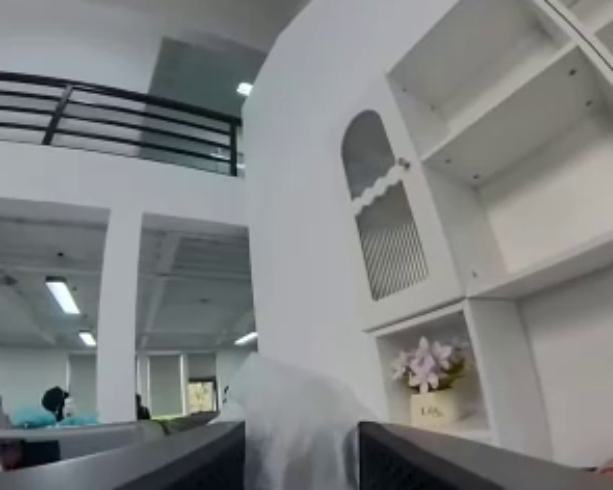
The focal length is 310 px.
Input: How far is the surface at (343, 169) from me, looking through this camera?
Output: It's roughly 91.0 centimetres from the lens.
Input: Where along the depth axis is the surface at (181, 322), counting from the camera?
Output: It's 497.2 centimetres away.
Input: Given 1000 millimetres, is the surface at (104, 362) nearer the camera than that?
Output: Nope
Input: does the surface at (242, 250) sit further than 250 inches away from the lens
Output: Nope
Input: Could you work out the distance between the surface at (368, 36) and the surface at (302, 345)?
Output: Close to 150.2 centimetres.
